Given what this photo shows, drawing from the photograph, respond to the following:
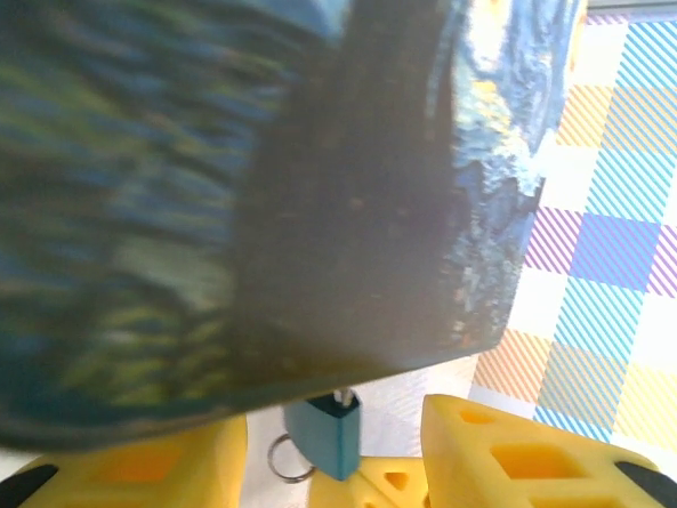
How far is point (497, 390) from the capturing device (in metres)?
0.616

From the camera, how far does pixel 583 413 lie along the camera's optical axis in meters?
0.568

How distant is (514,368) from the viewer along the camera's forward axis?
0.611 meters

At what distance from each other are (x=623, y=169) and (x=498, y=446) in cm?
63.9

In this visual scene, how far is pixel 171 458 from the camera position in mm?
67

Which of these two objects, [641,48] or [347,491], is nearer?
[347,491]

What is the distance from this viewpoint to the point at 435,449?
8.4cm

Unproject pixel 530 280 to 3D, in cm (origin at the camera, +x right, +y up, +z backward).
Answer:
(26.3, -3.6, -61.9)

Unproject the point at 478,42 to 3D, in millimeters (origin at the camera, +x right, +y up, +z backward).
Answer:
(21, 31, -66)

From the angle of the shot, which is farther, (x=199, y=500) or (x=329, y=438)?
(x=329, y=438)

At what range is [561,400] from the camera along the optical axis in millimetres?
581

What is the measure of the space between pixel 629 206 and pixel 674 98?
5.77 inches

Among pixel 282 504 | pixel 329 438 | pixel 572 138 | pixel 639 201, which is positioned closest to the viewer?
pixel 329 438

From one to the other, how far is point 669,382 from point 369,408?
0.457 metres

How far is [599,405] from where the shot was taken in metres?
0.561

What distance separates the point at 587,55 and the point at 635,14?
69mm

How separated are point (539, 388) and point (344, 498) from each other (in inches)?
22.08

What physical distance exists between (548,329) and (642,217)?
0.602ft

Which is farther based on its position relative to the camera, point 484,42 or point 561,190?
point 561,190

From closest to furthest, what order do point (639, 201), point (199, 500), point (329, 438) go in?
point (199, 500) < point (329, 438) < point (639, 201)

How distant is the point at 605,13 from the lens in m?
0.607

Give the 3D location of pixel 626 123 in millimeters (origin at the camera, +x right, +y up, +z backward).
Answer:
(381, 172, -592)

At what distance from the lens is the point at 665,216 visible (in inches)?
22.01
